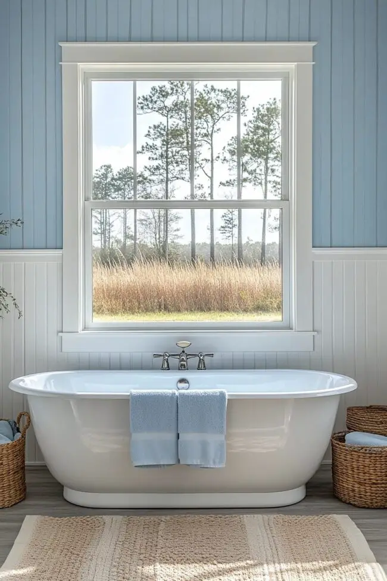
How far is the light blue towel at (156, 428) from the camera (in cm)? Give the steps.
Endpoints: (153, 391), (154, 466)
Real span: about 35.2 cm
Span in the image = sqrt((154 - 153)^2 + (466 - 391)^2) = 75 px
Focal length: about 550 px
Depth = focal length * real span / span in the image = 550 * 35.2 / 75 = 258.1 cm
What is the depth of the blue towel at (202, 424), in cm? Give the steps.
Endpoints: (202, 390), (202, 467)
Real span: about 36.0 cm
Span in the image = 467 - 390 = 77 px
Depth = focal length * real span / span in the image = 550 * 36.0 / 77 = 257.1 cm
